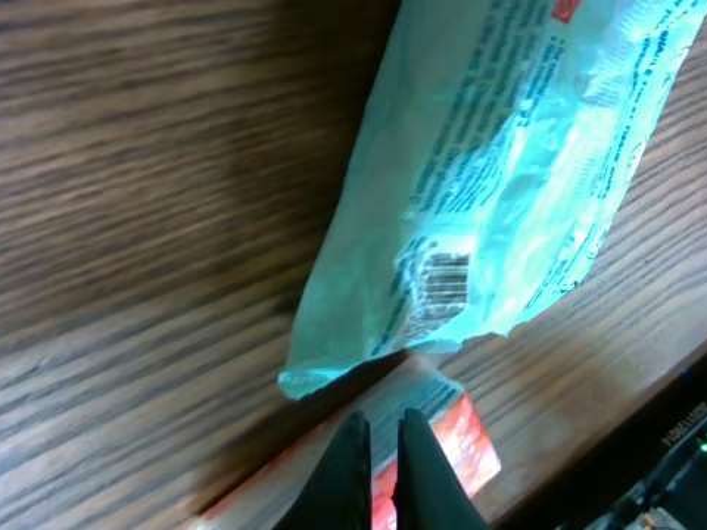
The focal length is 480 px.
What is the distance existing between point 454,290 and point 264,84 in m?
0.051

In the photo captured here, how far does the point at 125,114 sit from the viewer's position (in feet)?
0.240

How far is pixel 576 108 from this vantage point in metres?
0.084

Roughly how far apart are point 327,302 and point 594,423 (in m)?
0.233

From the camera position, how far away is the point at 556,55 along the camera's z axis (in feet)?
0.250

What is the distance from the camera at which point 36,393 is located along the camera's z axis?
0.286 feet

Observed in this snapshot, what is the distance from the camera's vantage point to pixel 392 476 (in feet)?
0.351

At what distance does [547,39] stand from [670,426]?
0.303 metres

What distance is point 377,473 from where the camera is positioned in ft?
0.347

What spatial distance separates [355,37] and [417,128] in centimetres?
2.2

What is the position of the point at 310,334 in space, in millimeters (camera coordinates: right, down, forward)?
(-8, 14, 95)

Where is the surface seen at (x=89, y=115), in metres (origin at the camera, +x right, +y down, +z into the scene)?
(-0.038, -0.021, 0.071)

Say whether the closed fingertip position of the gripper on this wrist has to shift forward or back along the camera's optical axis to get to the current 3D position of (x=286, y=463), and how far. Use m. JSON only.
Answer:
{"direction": "forward", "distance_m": 0.029}

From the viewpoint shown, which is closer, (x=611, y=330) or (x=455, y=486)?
(x=455, y=486)

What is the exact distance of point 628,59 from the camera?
0.281 feet

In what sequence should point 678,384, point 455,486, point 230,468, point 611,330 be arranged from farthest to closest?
point 678,384
point 611,330
point 230,468
point 455,486

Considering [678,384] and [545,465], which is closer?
[545,465]

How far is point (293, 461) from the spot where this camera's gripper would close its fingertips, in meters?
0.039

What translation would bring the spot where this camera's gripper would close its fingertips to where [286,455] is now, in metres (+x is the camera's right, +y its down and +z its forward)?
(-0.023, 0.016, 0.031)

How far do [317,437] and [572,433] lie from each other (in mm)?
181

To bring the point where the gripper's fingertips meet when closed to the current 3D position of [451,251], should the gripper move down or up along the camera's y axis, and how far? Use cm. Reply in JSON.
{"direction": "up", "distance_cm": 3.7}

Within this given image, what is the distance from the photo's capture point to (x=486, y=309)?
102 mm

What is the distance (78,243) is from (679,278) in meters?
0.250

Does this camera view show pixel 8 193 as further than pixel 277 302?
No

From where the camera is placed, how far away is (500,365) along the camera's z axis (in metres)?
0.169

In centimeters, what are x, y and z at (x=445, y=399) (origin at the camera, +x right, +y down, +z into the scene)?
(2.2, 3.2, 11.4)

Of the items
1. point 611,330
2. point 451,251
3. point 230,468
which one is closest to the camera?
point 451,251
